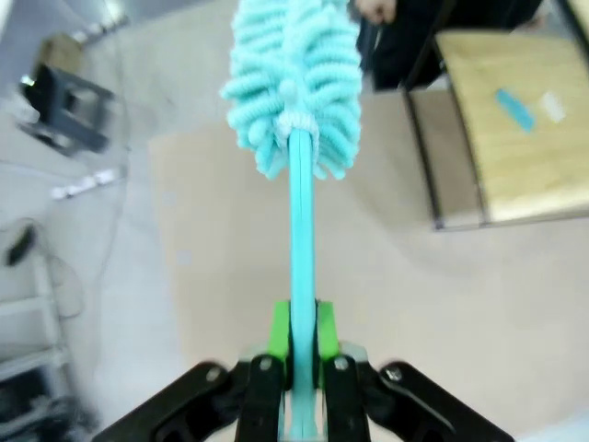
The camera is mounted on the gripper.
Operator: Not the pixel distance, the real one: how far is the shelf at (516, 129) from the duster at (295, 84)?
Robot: 9.8in
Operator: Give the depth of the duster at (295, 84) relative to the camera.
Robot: 5.6in
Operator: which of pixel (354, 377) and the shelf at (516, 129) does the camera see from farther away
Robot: the shelf at (516, 129)
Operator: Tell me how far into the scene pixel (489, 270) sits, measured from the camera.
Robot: 16.5in
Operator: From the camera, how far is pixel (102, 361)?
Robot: 54.9in
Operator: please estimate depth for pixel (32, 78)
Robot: 40.5in
